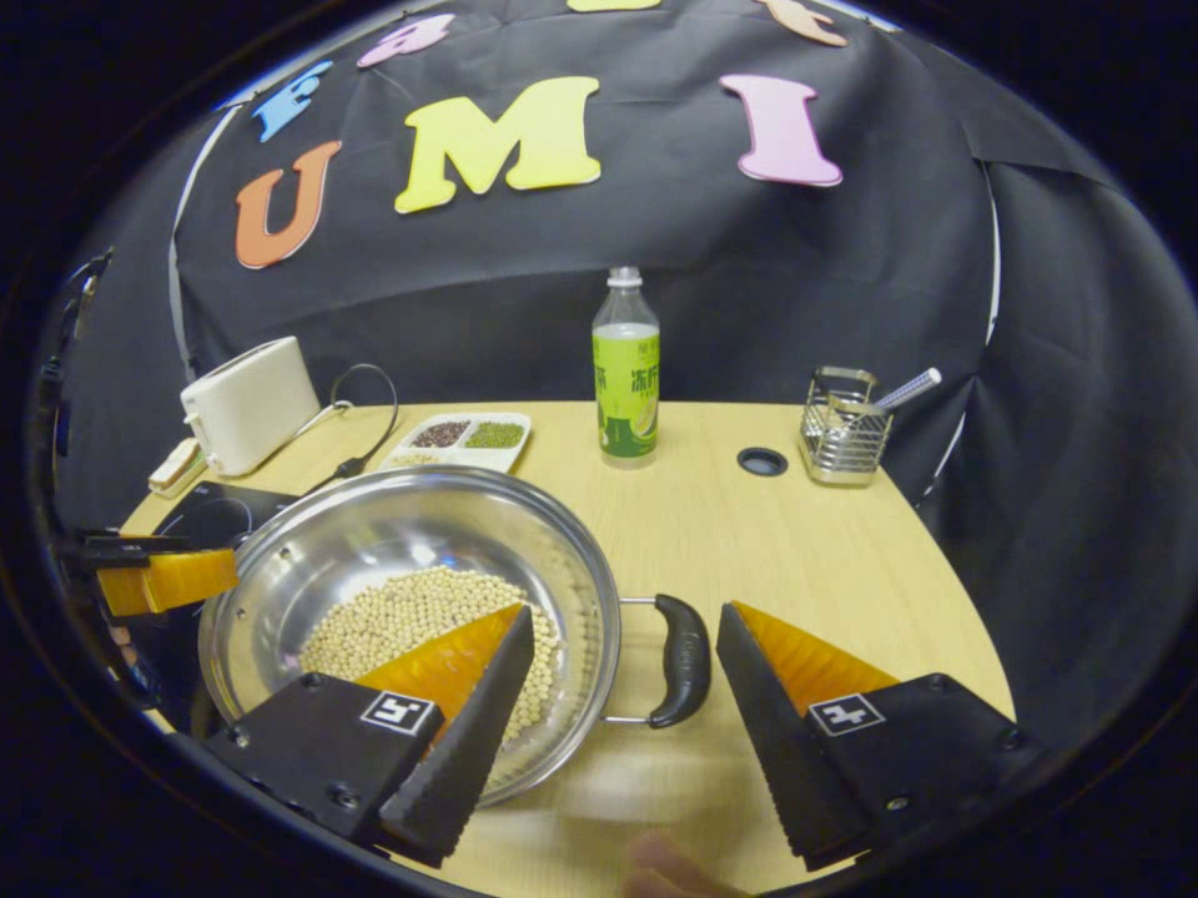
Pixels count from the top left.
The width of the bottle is 58 mm.
